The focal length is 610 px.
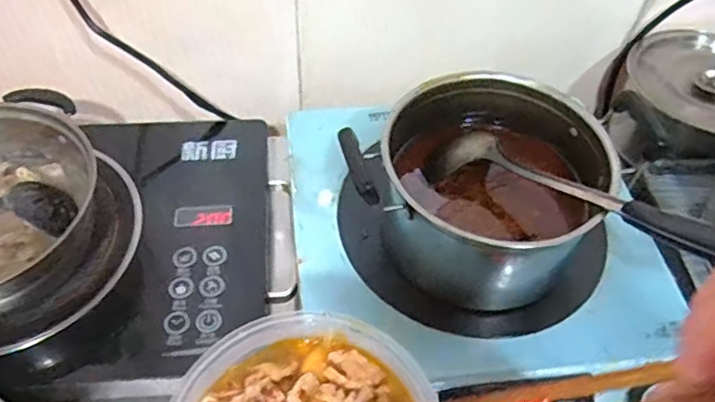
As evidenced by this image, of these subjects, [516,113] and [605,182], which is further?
[516,113]

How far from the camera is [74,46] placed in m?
0.636

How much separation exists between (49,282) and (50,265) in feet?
0.047

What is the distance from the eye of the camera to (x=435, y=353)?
19.55 inches

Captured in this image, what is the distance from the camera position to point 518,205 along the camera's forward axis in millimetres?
532

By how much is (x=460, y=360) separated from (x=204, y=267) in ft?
0.774

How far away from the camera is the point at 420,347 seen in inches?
19.58

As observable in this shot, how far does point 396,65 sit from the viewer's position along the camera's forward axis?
0.722 meters

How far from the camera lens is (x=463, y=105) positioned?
560 millimetres

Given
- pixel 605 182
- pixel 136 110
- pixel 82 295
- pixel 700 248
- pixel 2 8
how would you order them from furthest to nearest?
pixel 136 110 > pixel 2 8 > pixel 82 295 > pixel 605 182 > pixel 700 248

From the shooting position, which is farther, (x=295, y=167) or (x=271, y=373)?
(x=295, y=167)

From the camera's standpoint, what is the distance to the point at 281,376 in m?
0.348

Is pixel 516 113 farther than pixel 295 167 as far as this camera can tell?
No

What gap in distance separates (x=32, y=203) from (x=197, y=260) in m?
0.143

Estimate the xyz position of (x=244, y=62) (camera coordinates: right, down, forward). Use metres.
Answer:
(-0.129, -0.157, 0.696)

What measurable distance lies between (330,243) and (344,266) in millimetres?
29

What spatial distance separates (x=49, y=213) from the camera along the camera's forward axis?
51.7 centimetres

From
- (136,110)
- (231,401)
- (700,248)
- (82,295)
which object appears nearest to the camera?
(231,401)

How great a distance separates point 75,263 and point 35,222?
4.7cm

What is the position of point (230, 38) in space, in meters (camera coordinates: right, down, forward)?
(-0.140, -0.178, 0.672)

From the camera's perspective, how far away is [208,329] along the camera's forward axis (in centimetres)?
50.5

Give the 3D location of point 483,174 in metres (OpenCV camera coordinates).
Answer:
(0.112, -0.023, 0.543)

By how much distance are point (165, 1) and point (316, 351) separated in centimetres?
42.9
